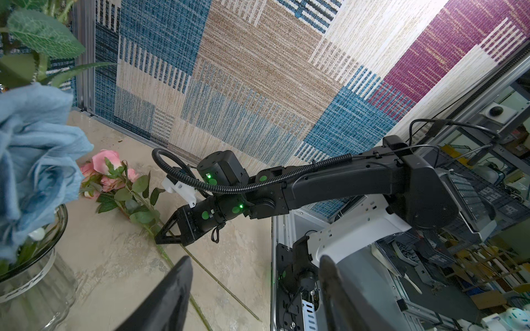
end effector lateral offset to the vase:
0.241m left
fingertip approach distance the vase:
0.063m
